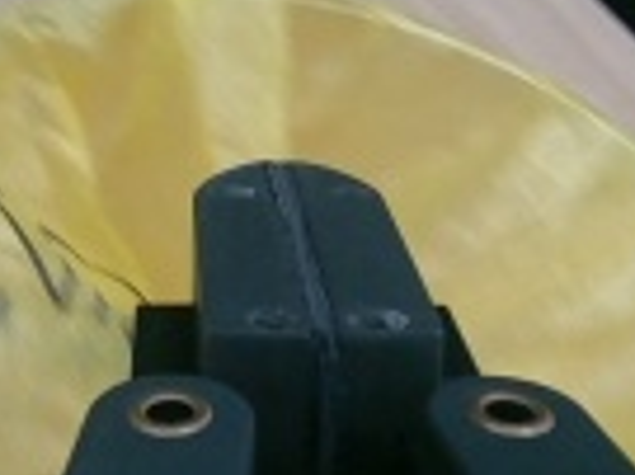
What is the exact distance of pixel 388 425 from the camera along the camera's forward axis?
0.084 metres

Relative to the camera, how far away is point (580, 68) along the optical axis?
1.778 feet

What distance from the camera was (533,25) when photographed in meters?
0.560

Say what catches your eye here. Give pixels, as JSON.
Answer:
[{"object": "yellow bag", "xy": [609, 237]}]

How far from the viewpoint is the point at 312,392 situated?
0.272 feet

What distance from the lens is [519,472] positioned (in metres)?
0.069

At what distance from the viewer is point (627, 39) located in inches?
22.64

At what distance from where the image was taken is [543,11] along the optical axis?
573mm
